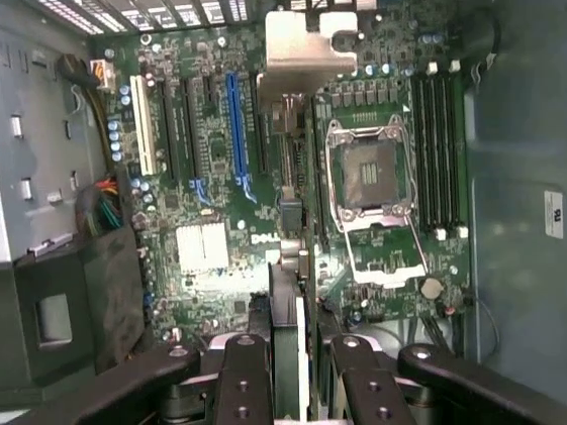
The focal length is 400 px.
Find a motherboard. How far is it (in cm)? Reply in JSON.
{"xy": [204, 154], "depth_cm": 36.0}
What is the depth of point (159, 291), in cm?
37.3
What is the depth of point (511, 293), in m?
0.315
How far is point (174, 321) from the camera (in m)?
0.377
